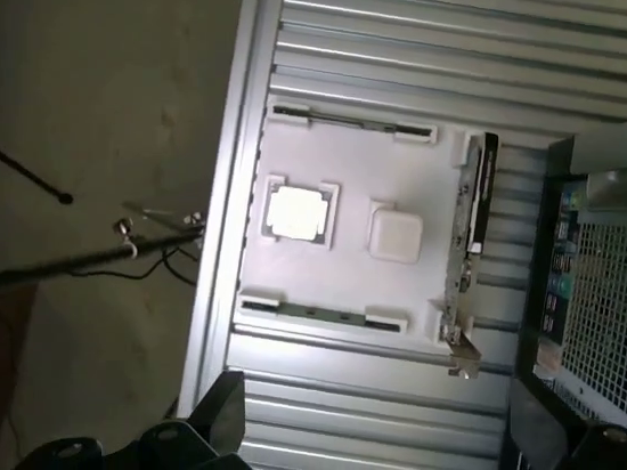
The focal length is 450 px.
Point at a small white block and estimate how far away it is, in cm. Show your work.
Position in the image: (395, 241)
Endpoints: (370, 231), (421, 240)
Span in pixels = sqrt((421 - 370)^2 + (240 - 231)^2) = 52 px
True span: about 2.9 cm
Distance = focal length * true span / span in pixels = 450 * 2.9 / 52 = 25.1 cm
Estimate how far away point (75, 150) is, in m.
1.302
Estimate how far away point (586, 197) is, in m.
0.346
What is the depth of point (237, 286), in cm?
41.2
